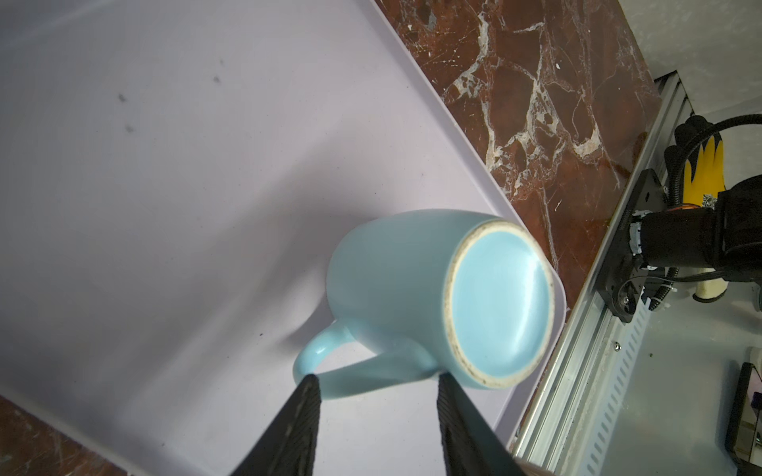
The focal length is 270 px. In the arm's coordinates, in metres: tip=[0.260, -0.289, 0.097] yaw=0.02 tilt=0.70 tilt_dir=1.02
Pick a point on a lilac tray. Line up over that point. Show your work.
Lilac tray: pixel (210, 133)
Going straight down, the gripper lands at: (365, 380)
Error right in the image ≈ -0.067 m
Error up in the image ≈ 0.112 m
Image right, in the arm's axes = (cos(yaw), sin(yaw)) = (cos(0.02), sin(0.02)) = (1.000, 0.020)
Image up, in the arm's axes = (-sin(yaw), cos(yaw)) = (-0.020, 1.000)
Move = error right × image right + error up × image up = -0.067 × (1.000, 0.020) + 0.112 × (-0.020, 1.000) = (-0.069, 0.111) m
Goal = tip + move = (0.260, -0.289) + (-0.069, 0.111) = (0.191, -0.178) m
Length of the move = √((-0.069)² + 0.111²) = 0.131 m
Lined up to begin with (within 0.02 m)? 0.131 ≥ 0.02, so no
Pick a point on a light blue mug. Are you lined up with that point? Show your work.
Light blue mug: pixel (440, 280)
Going straight down, the gripper lands at: (365, 380)
Error right in the image ≈ 0.016 m
Error up in the image ≈ 0.037 m
Image right, in the arm's axes = (cos(yaw), sin(yaw)) = (cos(0.02), sin(0.02)) = (1.000, 0.020)
Image up, in the arm's axes = (-sin(yaw), cos(yaw)) = (-0.020, 1.000)
Move = error right × image right + error up × image up = 0.016 × (1.000, 0.020) + 0.037 × (-0.020, 1.000) = (0.015, 0.037) m
Goal = tip + move = (0.260, -0.289) + (0.015, 0.037) = (0.275, -0.252) m
Length of the move = √(0.015² + 0.037²) = 0.040 m
Lined up (within 0.02 m)? 0.040 ≥ 0.02, so no
